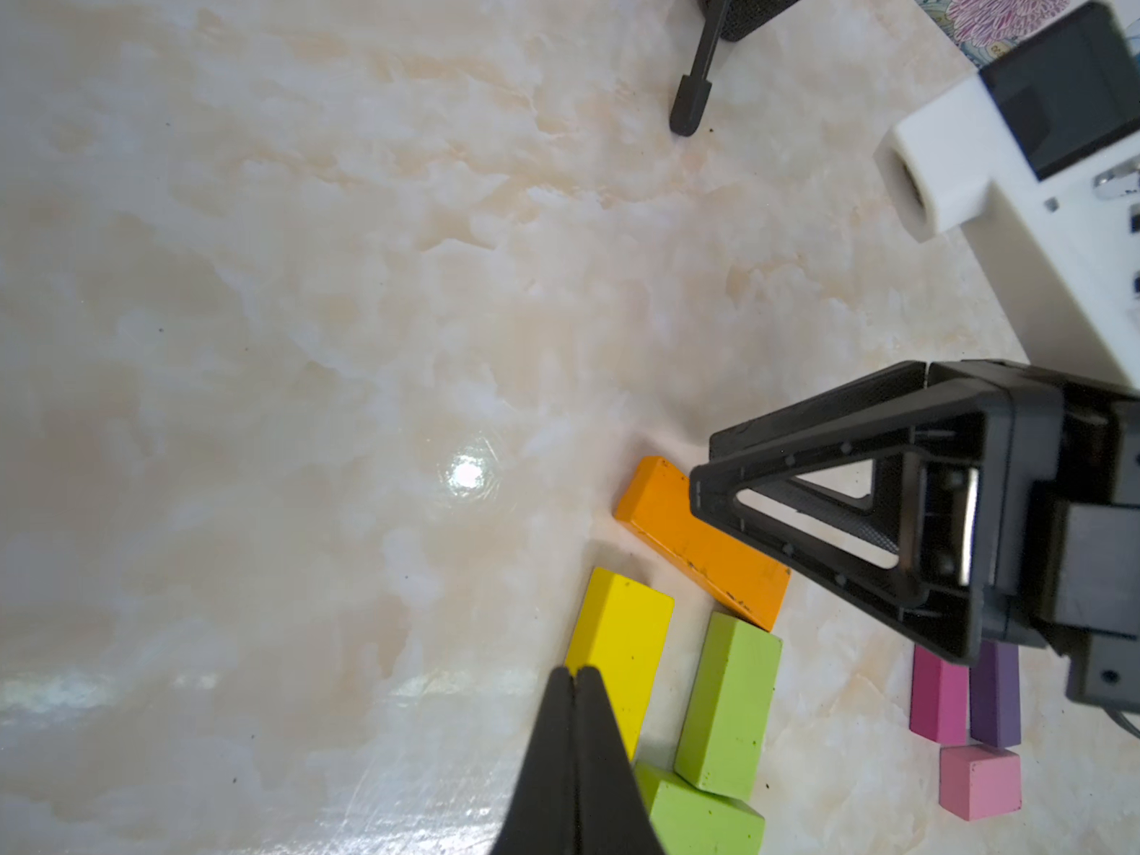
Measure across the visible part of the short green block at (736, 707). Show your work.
Real size ≈ 3.3 cm
Edges: (690, 696), (767, 715)
Size in the image = sqrt((767 - 690)^2 + (715 - 696)^2) = 79 px
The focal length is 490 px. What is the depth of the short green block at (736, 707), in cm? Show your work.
Distance from the camera = focal length * real size / size in the image = 490 * 3.3 / 79 = 20.5 cm
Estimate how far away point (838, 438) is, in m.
0.139
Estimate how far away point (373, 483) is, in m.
0.151
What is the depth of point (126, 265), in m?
0.128
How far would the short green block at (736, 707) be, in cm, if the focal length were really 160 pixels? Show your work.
Distance from the camera = focal length * real size / size in the image = 160 * 3.3 / 79 = 6.7 cm
